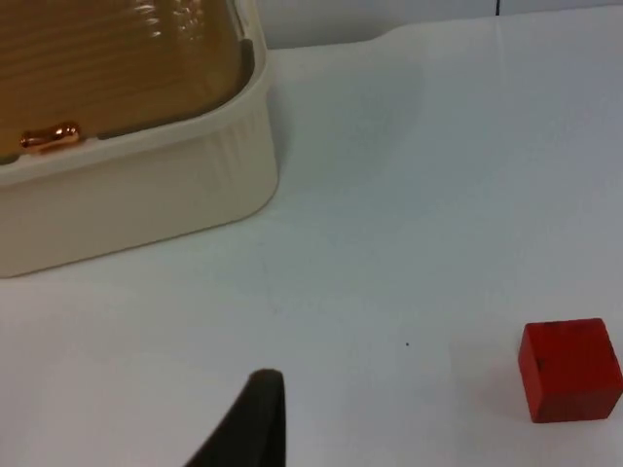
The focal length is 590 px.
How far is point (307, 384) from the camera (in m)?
0.44
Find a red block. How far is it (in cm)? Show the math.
Location: (569, 370)
Edges: (566, 320), (574, 421)
Size in the image = √((574 - 566)² + (421 - 320)²) = 101 px
Physical size ≈ 6.6 cm
Distance = focal length × physical size / size in the image = 590 × 6.6 / 101 = 38.6 cm
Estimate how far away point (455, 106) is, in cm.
62.0
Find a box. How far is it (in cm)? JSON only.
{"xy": [137, 208], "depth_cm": 51.4}
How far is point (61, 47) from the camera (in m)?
0.41
